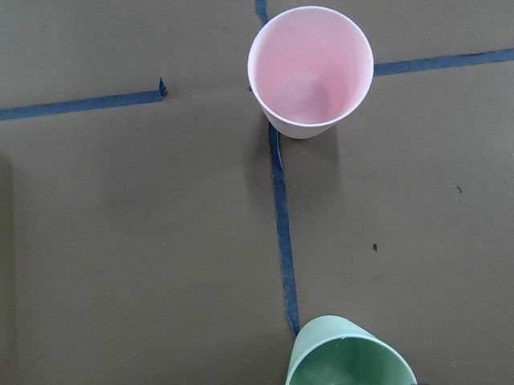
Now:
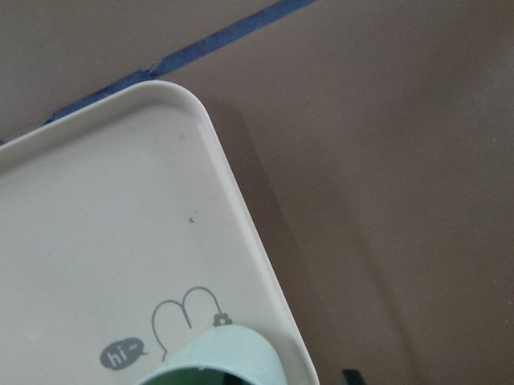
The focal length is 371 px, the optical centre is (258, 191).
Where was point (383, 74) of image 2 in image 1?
[112, 174]
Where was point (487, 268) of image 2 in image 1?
[127, 327]
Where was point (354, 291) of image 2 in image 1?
[38, 313]
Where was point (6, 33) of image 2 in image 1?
out of view
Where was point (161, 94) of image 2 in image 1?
out of view
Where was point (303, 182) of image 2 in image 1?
[34, 229]
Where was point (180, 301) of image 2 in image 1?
out of view
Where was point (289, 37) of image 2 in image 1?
[62, 128]
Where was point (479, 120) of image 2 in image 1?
[160, 228]
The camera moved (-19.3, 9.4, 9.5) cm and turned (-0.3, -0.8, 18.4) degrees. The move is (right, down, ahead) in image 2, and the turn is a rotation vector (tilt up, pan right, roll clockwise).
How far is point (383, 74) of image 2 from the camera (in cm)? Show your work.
In image 1: (112, 174)
Lens distortion: small
Without the rotation = (112, 174) rotated by (0.3, 0.8, -18.4) degrees = (120, 218)
Parallax in x = 120 − 383 = -263 px
Pixels from centre = 120 − 258 = -138 px
Depth = (focal length × move right − pixels from centre × move ahead) / parallax = (371 × (-19.3) − (-138) × 9.5) / (-263) = (-7160.3 − (-1311)) / (-263) = -5849.3 / (-263) = 22.2 cm
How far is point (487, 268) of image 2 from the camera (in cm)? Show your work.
In image 1: (127, 327)
Lens distortion: small
Without the rotation = (127, 327) rotated by (0.3, 0.8, -18.4) degrees = (182, 358)
Parallax in x = 182 − 487 = -305 px
Pixels from centre = 182 − 258 = -76 px
Depth = (focal length × move right − pixels from centre × move ahead) / parallax = (371 × (-19.3) − (-76) × 9.5) / (-305) = (-7160.3 − (-722)) / (-305) = -6438.3 / (-305) = 21.1 cm
